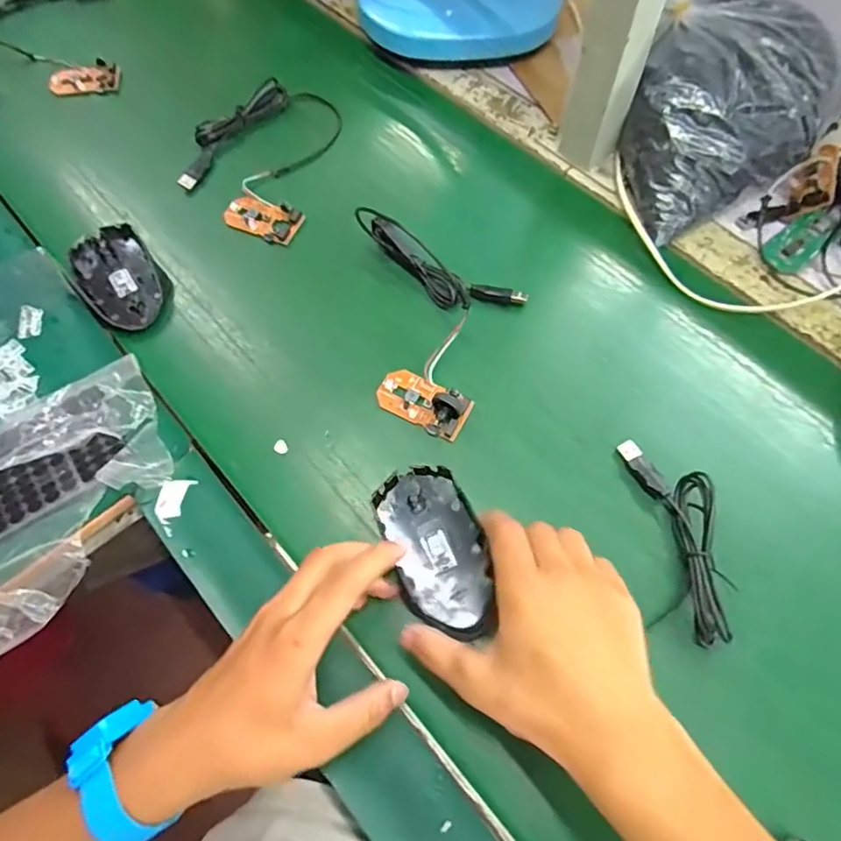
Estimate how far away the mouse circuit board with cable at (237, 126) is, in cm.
53.6
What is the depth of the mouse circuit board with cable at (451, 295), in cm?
44.4
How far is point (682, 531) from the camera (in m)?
0.35
